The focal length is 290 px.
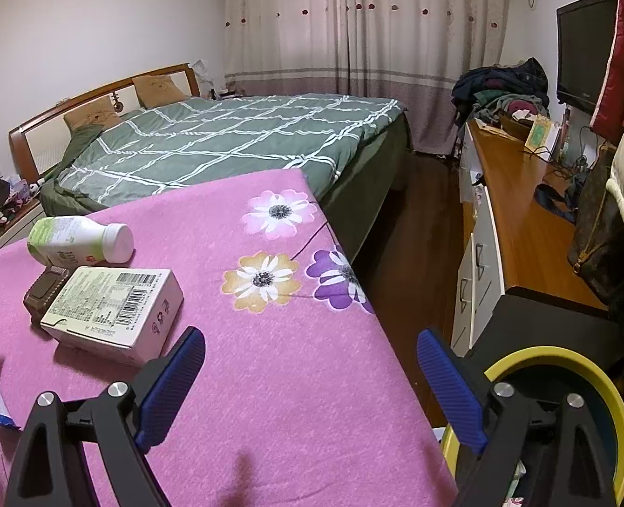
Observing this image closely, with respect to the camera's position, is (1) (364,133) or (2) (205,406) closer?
(2) (205,406)

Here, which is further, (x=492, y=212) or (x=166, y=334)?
(x=492, y=212)

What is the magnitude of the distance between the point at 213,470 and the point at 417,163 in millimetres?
2674

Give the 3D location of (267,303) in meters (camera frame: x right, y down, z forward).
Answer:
(-0.032, 0.036, 0.206)

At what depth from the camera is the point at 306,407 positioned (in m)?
0.145

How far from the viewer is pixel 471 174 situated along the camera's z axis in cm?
126.5

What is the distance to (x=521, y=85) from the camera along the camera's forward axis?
126.5 centimetres

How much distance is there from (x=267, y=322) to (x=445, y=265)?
138.4 centimetres

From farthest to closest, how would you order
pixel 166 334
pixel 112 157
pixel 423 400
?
pixel 112 157
pixel 423 400
pixel 166 334

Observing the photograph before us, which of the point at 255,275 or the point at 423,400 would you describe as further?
the point at 423,400

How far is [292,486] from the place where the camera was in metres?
0.108

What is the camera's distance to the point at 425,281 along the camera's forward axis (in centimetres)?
129.5

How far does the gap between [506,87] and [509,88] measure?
0.018 m

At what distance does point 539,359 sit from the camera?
0.194 meters

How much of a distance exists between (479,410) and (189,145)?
1.372 meters

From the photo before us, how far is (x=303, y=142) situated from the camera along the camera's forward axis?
989mm

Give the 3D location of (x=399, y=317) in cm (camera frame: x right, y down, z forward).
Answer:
(36.8, 26.9, 114.9)

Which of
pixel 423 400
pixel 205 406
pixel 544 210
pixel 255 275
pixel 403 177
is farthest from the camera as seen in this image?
pixel 403 177

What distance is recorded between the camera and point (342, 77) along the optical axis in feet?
7.856

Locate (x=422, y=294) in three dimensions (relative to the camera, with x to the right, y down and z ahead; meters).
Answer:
(0.506, 0.187, 1.235)

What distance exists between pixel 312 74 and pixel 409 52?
0.998 meters

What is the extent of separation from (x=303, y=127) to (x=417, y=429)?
123.9 centimetres

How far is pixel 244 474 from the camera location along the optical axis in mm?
113
